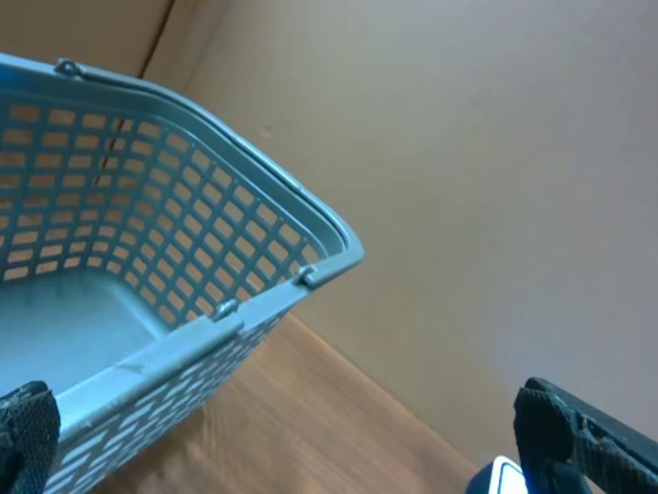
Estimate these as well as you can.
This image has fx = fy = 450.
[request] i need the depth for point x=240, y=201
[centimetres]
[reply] 48.9
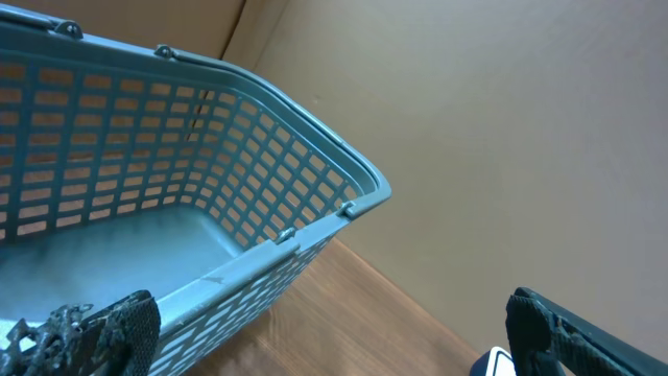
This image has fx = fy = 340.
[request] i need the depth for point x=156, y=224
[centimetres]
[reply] 49.2
